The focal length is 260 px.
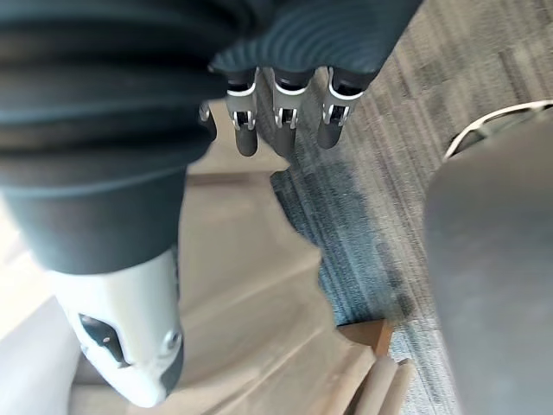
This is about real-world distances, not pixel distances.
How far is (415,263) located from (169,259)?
25.78 inches

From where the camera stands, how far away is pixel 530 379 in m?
0.108

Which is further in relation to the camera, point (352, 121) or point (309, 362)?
point (352, 121)

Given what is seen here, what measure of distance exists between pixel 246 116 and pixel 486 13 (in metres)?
0.566

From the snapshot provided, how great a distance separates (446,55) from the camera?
482 millimetres

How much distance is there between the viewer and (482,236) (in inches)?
6.06

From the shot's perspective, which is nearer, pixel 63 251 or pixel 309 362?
pixel 63 251

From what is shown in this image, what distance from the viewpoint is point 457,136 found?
504mm

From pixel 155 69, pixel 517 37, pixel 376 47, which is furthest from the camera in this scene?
pixel 517 37

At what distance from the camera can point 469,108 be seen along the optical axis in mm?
483

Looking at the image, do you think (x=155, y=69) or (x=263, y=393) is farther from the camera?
(x=263, y=393)

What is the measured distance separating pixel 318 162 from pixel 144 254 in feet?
2.039

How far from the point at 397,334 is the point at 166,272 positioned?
740 mm

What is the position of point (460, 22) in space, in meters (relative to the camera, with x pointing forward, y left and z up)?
(0.461, -0.343, 0.348)

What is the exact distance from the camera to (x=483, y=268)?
0.468ft

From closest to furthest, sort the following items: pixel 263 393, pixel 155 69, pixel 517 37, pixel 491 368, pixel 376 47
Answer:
pixel 155 69 → pixel 376 47 → pixel 491 368 → pixel 263 393 → pixel 517 37

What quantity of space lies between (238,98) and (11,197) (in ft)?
0.360

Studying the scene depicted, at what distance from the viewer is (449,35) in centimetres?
47.3

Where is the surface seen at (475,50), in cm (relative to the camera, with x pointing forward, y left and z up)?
(45.8, -36.6, 29.6)

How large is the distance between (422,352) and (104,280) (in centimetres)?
78.2

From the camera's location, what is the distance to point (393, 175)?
1.875 feet

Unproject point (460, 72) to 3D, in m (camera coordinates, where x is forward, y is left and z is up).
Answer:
(0.476, -0.349, 0.266)

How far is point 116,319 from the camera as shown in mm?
61
